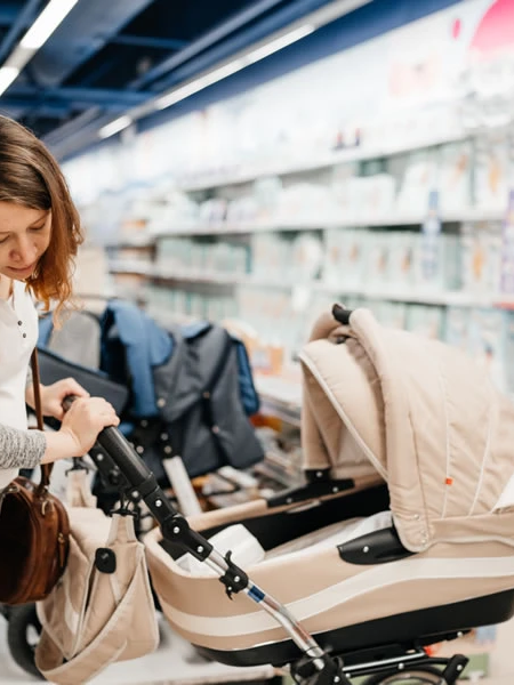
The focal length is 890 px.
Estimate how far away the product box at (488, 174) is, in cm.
455.5
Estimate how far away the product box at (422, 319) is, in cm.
505.9
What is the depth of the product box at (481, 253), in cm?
465.2
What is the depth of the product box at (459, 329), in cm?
478.9
